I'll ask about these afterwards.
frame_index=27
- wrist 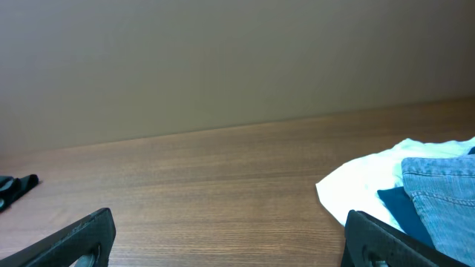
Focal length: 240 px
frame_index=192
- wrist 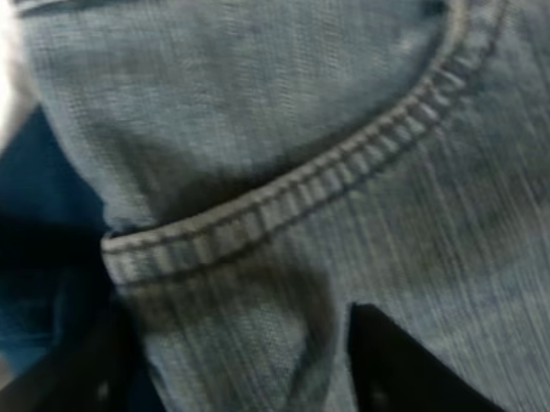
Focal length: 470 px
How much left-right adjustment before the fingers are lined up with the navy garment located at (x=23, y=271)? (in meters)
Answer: left 0.046
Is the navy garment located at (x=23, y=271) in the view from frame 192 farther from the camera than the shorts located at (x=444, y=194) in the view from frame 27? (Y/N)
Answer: N
